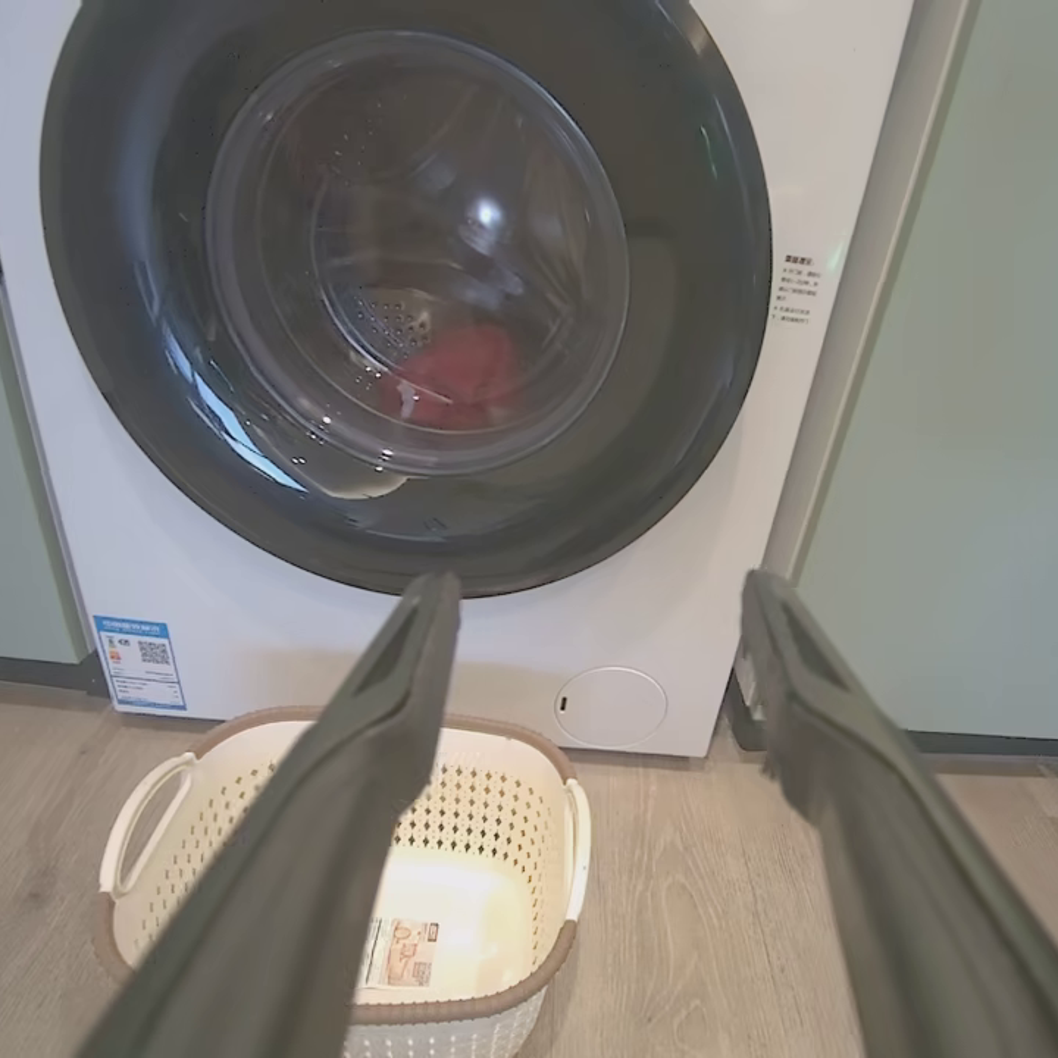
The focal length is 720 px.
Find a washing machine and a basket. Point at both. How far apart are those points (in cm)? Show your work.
Washing machine: pixel (426, 237), depth ~ 53.0 cm
Basket: pixel (485, 864), depth ~ 64.9 cm
Offset across the image ~ 52.3 cm
Depth offset = 64.9 - 53.0 = 11.9 cm
Straight-line distance = sqrt(offset across the image**2 + depth offset**2) = sqrt(52.3**2 + 11.9**2) = 53.6 cm
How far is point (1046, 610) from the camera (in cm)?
71.1
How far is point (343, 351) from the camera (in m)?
0.578
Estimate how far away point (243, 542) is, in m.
0.627
